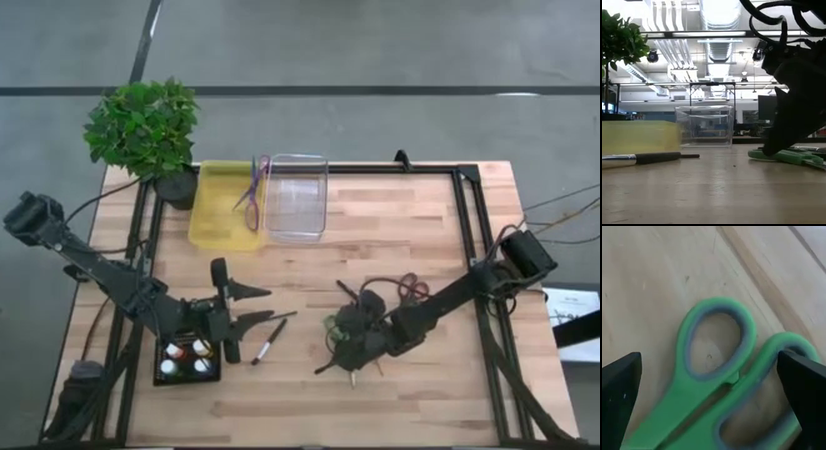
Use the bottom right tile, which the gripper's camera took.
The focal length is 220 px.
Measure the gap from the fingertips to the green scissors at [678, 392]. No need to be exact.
About 2 cm.
